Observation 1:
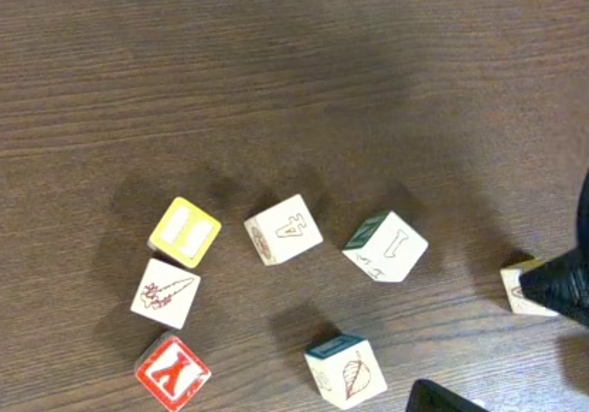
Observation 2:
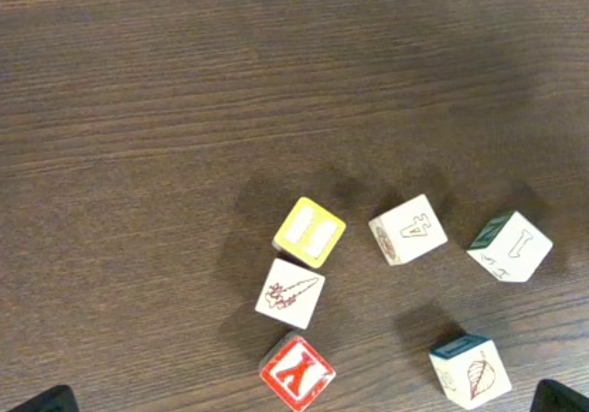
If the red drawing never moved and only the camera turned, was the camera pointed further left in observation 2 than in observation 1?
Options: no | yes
yes
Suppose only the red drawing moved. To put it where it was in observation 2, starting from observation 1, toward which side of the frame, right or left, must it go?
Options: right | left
right
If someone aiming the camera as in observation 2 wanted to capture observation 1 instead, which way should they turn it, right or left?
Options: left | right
right
